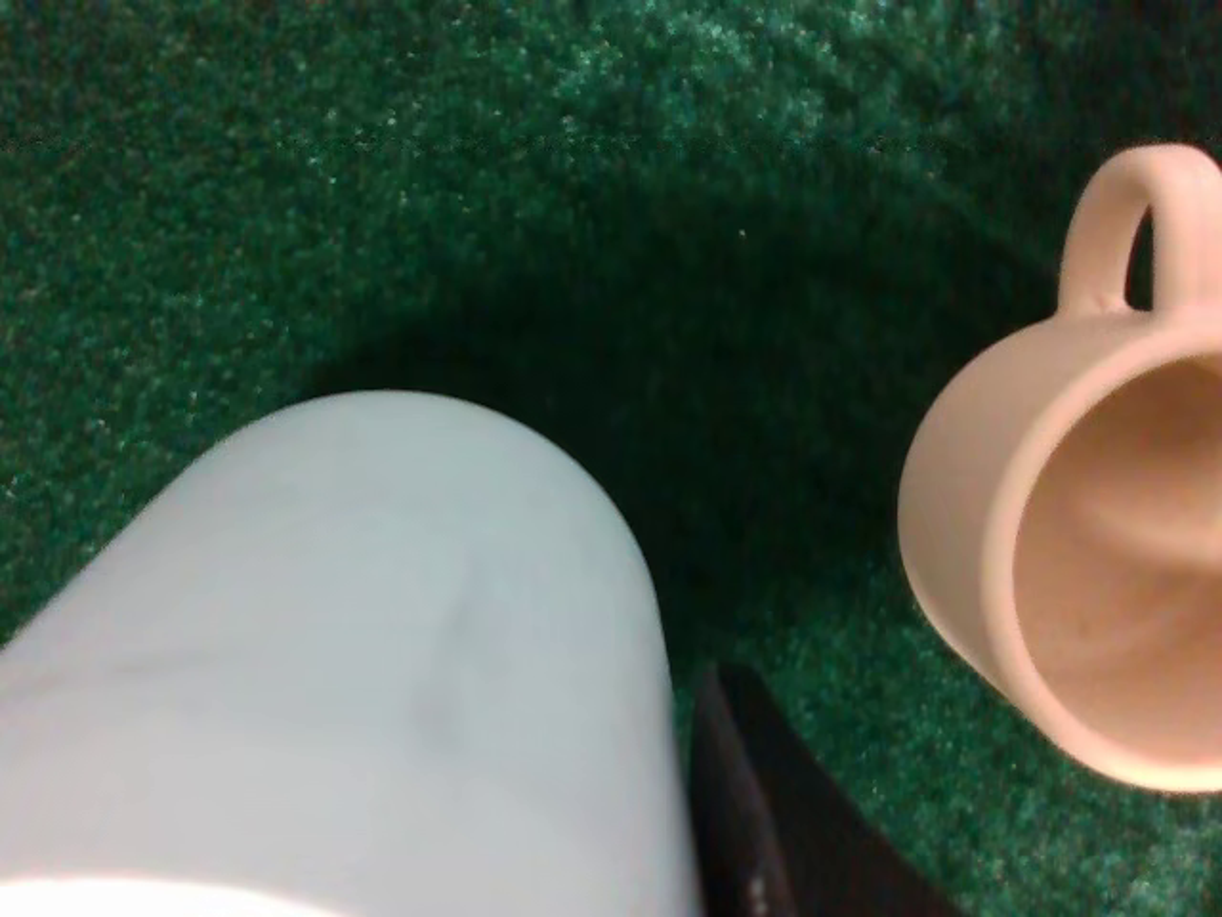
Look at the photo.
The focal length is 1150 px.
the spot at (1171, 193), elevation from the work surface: 3.1 centimeters
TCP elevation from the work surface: 4.6 centimeters
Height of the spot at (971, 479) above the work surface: 2.9 centimeters
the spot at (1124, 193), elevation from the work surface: 2.1 centimeters
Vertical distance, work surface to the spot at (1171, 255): 3.2 centimeters
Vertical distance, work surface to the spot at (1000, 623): 3.8 centimeters
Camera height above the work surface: 16.2 centimeters
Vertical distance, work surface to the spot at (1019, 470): 3.8 centimeters
